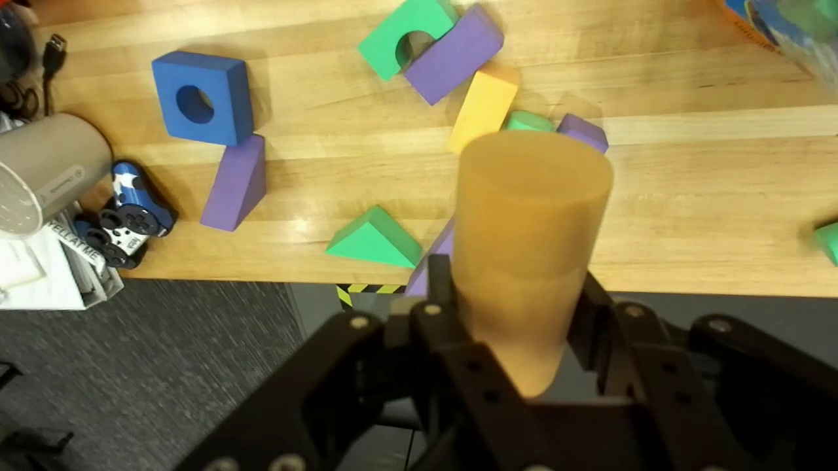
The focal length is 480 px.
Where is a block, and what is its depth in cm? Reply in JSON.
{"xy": [533, 241], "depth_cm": 11.6}
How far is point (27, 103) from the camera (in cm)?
53.4
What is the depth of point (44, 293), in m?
0.625
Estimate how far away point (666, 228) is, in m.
0.484
